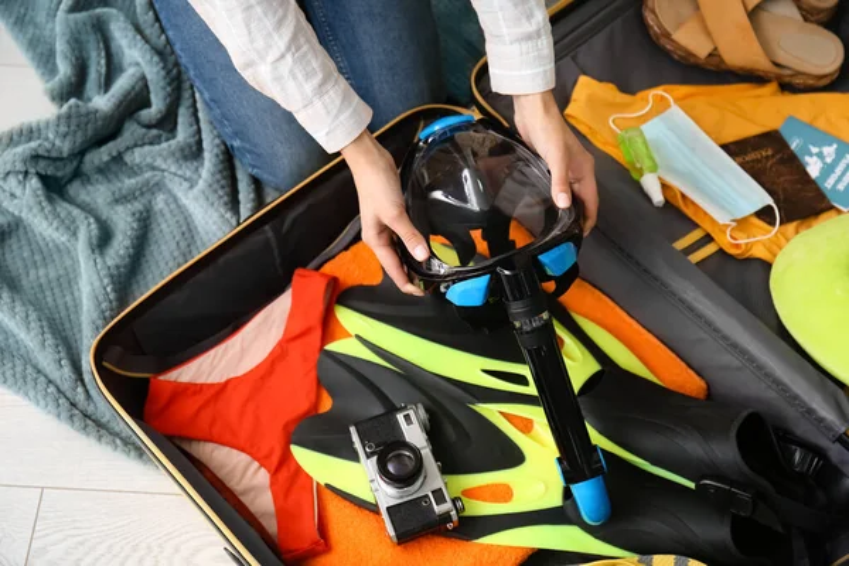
How much is the width of the mask lens at pixel (478,195)? Reply in plain English.

It's about 15.4 cm across.

dist the mask lens at pixel (478,195) to the medical face mask at pixel (702,167)? Reply in plain English.

About 29.9 cm apart.

what depth is the mask lens at pixel (478,195) at
Reply in plain English.

It's about 118.8 cm away.

Give me the depth of the vintage film camera at pixel (405,473). Reply in plain English.

Looks like 113.2 cm.

The vintage film camera at pixel (405,473) — real length? Reply in plain English.

Around 11.4 cm, longest side.

